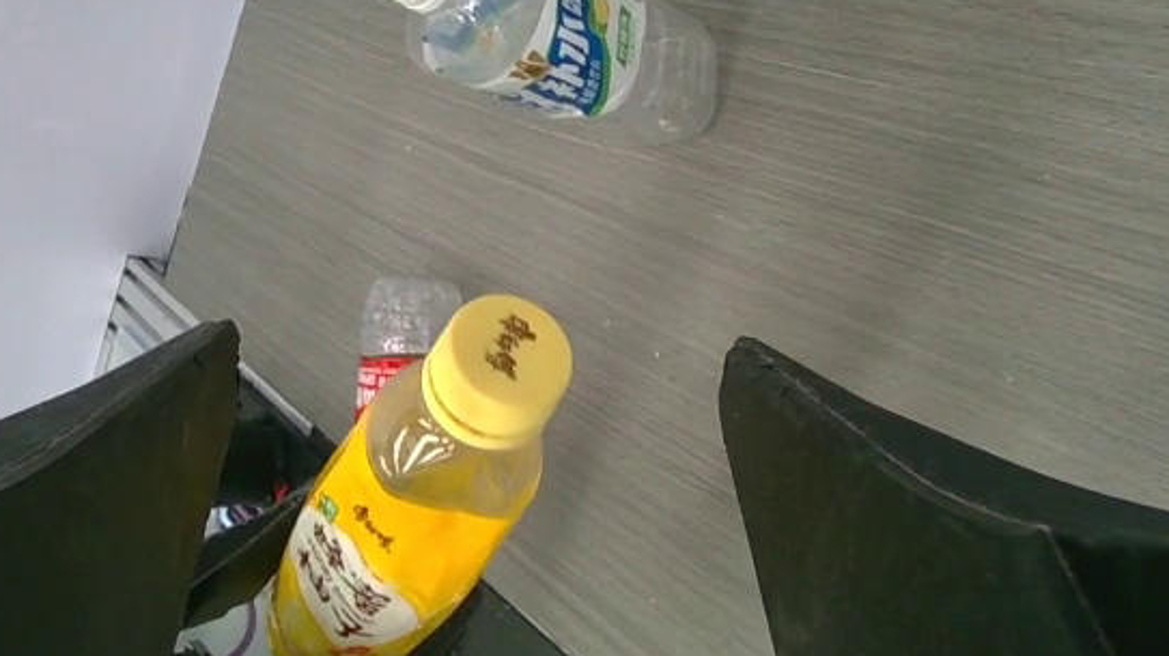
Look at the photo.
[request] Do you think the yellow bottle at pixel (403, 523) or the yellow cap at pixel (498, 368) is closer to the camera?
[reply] The yellow cap.
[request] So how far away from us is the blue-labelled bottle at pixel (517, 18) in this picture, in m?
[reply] 0.320 m.
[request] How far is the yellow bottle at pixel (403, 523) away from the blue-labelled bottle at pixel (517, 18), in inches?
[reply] 7.6 in.
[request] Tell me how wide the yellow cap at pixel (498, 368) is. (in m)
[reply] 0.029 m.
